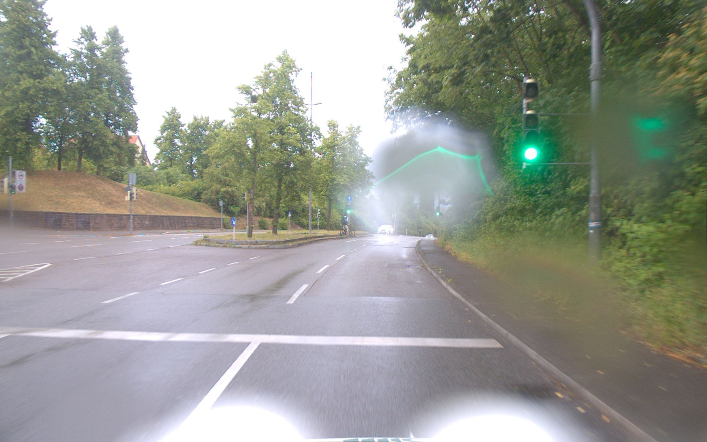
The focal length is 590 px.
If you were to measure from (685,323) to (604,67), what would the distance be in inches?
286

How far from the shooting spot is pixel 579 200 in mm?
12954

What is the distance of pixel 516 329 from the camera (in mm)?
7877

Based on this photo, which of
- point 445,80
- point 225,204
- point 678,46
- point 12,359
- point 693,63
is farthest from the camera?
point 225,204

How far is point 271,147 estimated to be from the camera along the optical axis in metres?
34.4

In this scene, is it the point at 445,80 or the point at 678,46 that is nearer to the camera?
the point at 678,46

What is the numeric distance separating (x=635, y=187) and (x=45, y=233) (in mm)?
38396

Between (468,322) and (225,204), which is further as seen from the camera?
(225,204)

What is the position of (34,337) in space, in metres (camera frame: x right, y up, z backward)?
(-4.02, -1.42, -7.37)

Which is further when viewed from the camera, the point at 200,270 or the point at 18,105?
the point at 18,105

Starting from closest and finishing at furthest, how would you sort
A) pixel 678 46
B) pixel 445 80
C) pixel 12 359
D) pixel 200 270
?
pixel 12 359
pixel 678 46
pixel 445 80
pixel 200 270

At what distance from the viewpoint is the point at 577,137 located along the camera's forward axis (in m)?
12.2

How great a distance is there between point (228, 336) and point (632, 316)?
5260 mm

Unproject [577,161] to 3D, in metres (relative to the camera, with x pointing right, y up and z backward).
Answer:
(3.86, 0.94, -10.52)

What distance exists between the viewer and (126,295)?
36.8 ft

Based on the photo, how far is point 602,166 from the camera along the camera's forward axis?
10841 mm

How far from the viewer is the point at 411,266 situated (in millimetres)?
19947

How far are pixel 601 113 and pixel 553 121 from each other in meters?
1.09

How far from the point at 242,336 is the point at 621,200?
23.6 ft

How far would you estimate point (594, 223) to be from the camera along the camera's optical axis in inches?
492

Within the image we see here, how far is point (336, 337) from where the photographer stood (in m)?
7.71

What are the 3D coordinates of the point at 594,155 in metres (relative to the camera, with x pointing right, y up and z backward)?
(4.25, 1.07, -10.77)

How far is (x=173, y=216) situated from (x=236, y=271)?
39.8m
